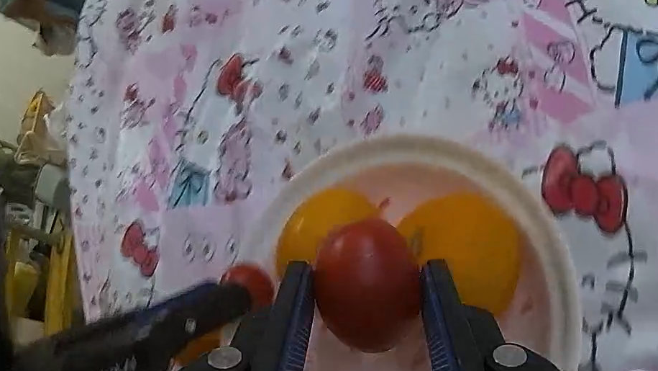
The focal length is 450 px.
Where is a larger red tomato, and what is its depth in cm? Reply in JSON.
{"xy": [367, 295], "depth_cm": 11.0}
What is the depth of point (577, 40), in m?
0.200
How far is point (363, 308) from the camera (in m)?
0.110
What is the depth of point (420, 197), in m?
0.223
